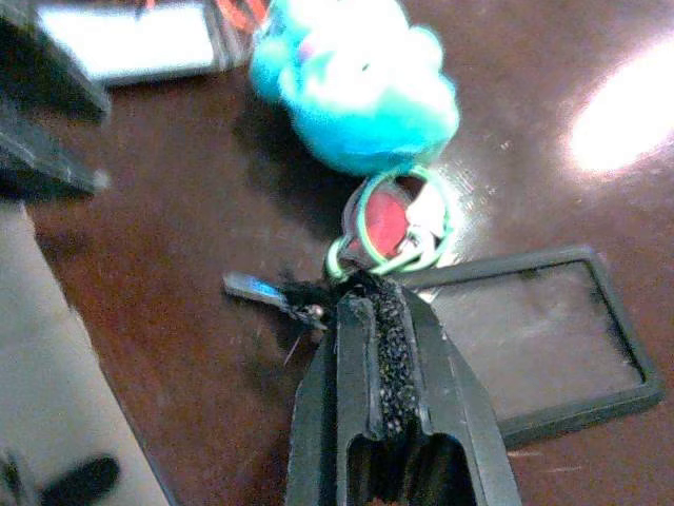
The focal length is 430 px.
Input: camera distance: point <663, 191> less than point <607, 57>? Yes or no?
Output: Yes
Input: camera distance: point <396, 80> less than point <523, 125>? Yes or no?
Output: Yes
Input: camera distance: point <522, 137> less than point <273, 347>? Yes or no?
Output: No
Input: Need depth of point <251, 370> from the camera. (Unit: mm) Leave out the unit.
Output: 143
